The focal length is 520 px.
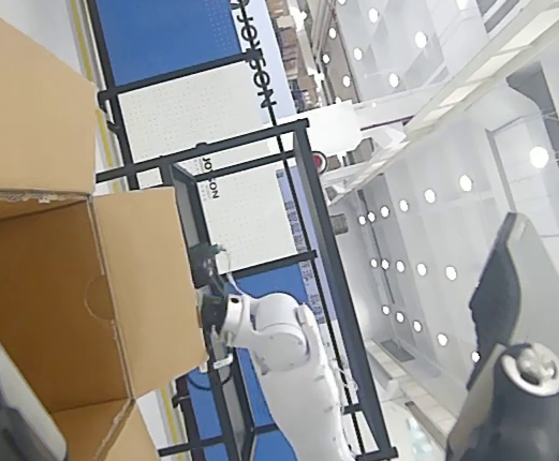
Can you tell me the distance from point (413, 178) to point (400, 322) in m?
1.853

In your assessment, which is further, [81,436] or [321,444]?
[321,444]

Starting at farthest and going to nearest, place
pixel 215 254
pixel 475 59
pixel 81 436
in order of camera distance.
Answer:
pixel 475 59 > pixel 215 254 > pixel 81 436

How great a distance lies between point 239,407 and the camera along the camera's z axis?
134.0cm

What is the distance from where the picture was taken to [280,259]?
322.1cm

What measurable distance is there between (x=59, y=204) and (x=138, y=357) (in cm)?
17.8

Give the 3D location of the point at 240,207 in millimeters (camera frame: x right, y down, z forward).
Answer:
(-251, -150, 3331)

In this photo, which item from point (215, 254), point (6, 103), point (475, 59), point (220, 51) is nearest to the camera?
point (6, 103)

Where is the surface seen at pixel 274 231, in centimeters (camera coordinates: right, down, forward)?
(-3.6, 0.2, 333.3)

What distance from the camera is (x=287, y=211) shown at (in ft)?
10.922

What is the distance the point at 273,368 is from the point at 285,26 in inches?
219.70

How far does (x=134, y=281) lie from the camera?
551 millimetres

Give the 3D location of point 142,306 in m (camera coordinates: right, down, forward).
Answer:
(-0.149, 0.082, 0.556)

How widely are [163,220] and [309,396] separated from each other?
34.8cm

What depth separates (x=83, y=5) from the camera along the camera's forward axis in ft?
10.820

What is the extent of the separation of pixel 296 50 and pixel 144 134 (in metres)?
3.114

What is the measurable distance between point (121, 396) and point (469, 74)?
5.499 meters

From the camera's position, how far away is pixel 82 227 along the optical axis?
51.5cm

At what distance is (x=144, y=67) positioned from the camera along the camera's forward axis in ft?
10.908

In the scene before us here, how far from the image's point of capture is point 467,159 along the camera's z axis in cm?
627.2

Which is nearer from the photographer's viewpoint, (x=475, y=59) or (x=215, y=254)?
(x=215, y=254)

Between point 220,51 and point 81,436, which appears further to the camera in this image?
point 220,51

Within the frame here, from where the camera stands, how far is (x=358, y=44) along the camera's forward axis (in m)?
6.064
